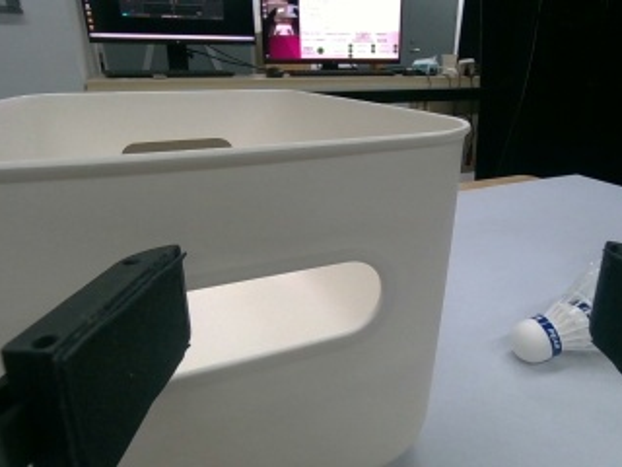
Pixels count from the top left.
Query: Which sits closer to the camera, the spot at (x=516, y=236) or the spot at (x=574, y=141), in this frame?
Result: the spot at (x=516, y=236)
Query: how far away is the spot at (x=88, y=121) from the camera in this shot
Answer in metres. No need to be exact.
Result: ~0.31 meters
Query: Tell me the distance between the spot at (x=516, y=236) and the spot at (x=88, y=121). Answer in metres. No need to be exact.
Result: ~0.40 meters
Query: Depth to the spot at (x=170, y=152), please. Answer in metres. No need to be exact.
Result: ~0.10 meters
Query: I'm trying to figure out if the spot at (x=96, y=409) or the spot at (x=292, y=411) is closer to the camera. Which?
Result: the spot at (x=96, y=409)
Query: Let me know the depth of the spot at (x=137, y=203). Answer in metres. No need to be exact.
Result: ~0.10 meters
